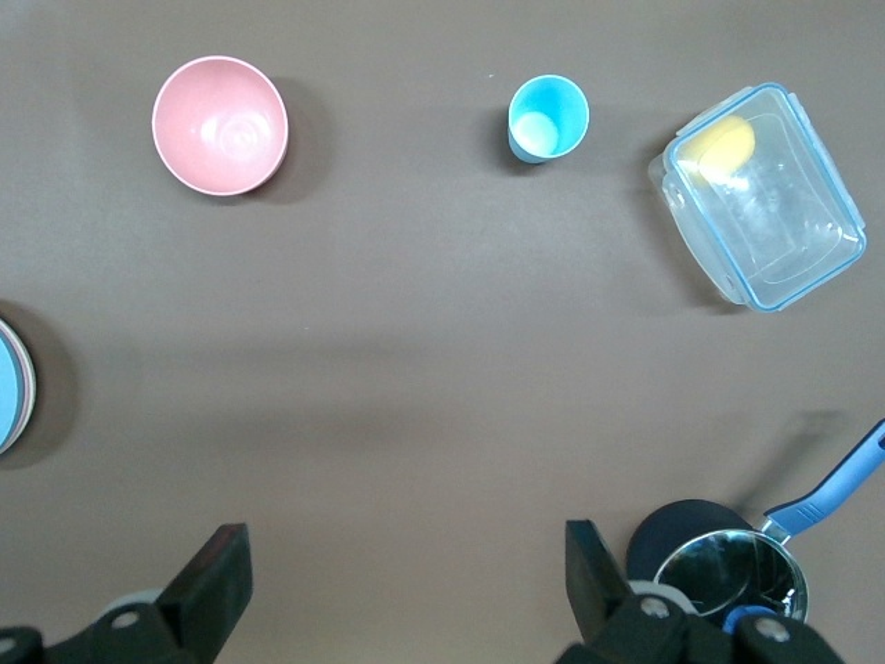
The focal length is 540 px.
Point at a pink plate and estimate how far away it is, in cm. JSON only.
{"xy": [219, 123], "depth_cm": 56.8}
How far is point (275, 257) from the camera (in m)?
0.599
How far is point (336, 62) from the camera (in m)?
0.575
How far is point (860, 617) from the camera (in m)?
0.651
